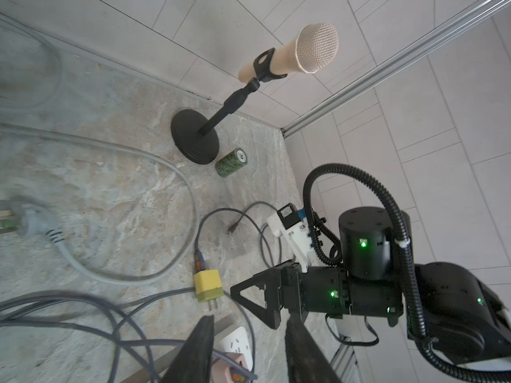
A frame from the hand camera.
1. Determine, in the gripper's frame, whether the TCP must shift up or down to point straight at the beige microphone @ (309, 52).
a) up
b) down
a) up
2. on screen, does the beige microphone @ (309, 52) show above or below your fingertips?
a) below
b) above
b) above
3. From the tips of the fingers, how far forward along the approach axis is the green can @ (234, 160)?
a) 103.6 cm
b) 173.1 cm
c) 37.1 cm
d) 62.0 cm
c) 37.1 cm
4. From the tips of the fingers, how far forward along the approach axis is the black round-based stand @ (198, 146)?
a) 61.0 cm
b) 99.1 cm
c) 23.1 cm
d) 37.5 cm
d) 37.5 cm
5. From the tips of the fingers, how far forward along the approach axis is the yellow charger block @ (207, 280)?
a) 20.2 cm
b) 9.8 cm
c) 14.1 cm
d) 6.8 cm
a) 20.2 cm
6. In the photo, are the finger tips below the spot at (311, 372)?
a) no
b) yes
a) no
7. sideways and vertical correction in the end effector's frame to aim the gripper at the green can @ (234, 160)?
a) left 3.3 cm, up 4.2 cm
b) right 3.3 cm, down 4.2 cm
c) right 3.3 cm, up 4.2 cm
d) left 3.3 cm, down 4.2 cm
d) left 3.3 cm, down 4.2 cm
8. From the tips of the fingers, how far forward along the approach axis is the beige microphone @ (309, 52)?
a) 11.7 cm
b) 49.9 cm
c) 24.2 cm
c) 24.2 cm
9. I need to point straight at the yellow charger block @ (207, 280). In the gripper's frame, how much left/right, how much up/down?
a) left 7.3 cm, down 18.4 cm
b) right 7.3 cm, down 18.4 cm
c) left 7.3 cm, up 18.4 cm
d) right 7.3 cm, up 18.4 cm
a) left 7.3 cm, down 18.4 cm
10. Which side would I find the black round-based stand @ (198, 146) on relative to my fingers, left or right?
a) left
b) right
a) left
